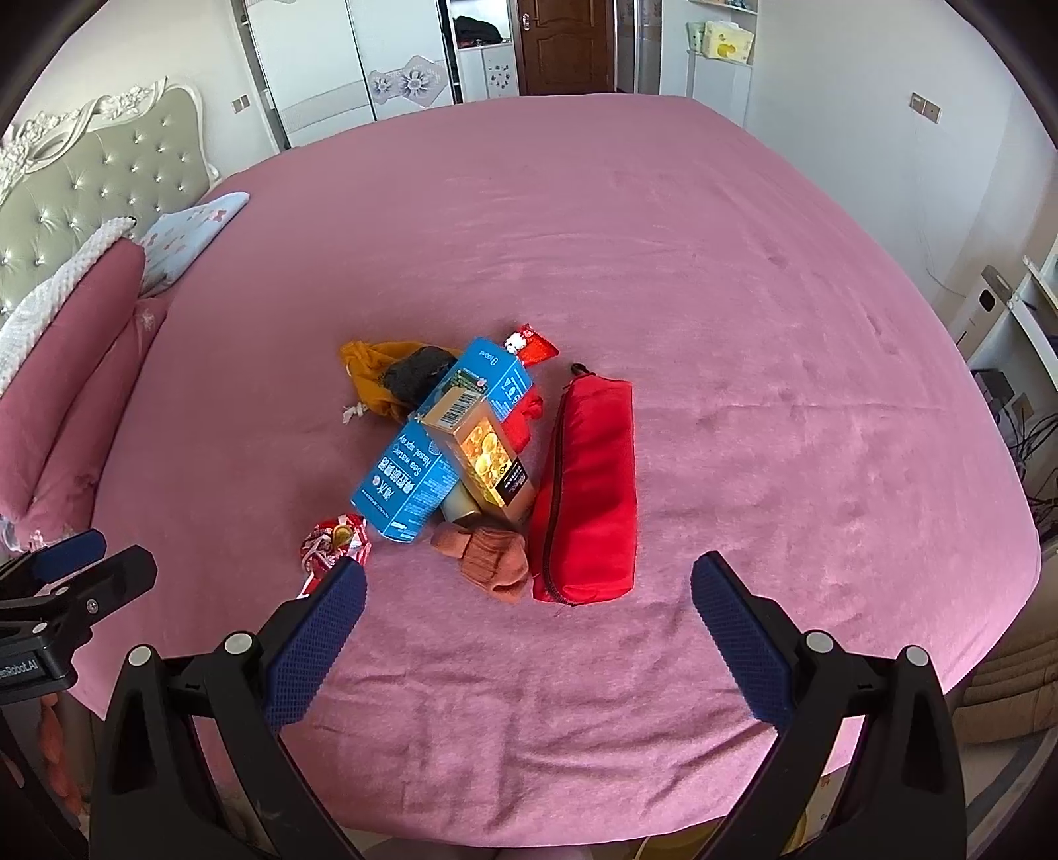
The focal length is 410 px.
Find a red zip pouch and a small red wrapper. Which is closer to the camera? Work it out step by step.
Red zip pouch: at (589, 490), depth ~ 29.8 cm
Small red wrapper: at (533, 344), depth ~ 41.7 cm
Comparison: 29.8 < 41.7
Closer to the camera: red zip pouch
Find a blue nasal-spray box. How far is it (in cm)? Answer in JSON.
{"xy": [440, 440], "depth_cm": 27.4}
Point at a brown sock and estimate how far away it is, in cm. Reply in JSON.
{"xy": [490, 556], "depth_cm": 29.3}
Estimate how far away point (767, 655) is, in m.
0.067
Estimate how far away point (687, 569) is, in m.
0.308
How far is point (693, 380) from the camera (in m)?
0.401
